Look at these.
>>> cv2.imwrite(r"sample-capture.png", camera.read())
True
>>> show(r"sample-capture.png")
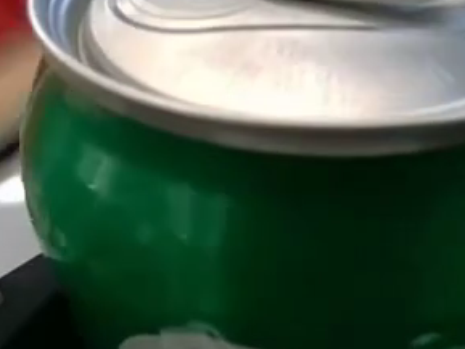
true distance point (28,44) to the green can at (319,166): 19.0 centimeters.
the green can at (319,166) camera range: 5.4 centimeters.
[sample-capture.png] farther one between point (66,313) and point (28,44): Point (28,44).
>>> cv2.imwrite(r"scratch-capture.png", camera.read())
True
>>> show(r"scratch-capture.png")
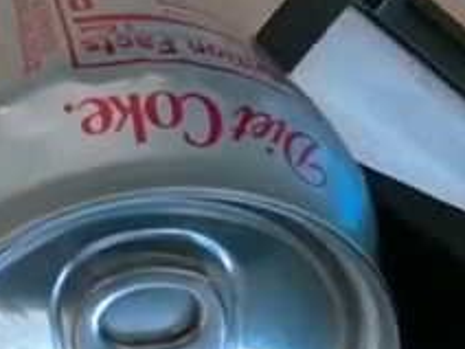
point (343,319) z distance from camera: 8.7 centimeters.
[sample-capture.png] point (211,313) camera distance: 5.8 centimeters.
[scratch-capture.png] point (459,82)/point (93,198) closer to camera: Point (93,198).
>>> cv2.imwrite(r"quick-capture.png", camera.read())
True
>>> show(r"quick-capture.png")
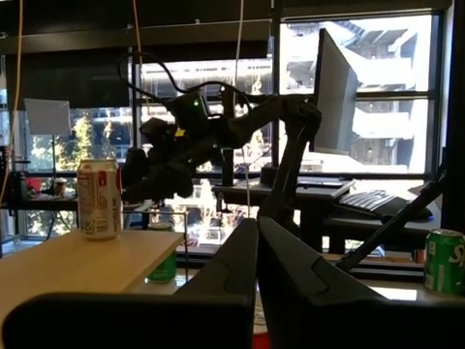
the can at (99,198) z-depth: 47.2 centimeters.
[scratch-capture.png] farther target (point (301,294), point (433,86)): Point (433,86).
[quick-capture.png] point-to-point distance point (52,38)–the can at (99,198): 356.3 centimeters.
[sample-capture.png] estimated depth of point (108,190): 6.0 centimeters.
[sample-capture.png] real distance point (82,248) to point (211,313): 1.8 centimeters.
